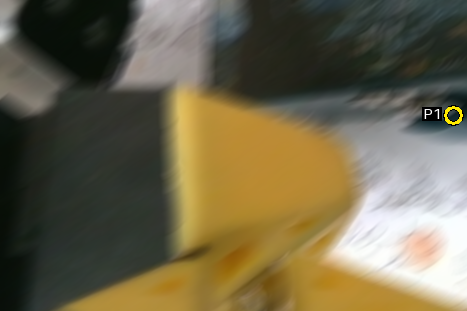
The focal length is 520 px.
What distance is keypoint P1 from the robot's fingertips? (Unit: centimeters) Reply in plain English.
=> Distance is 13.4 cm.
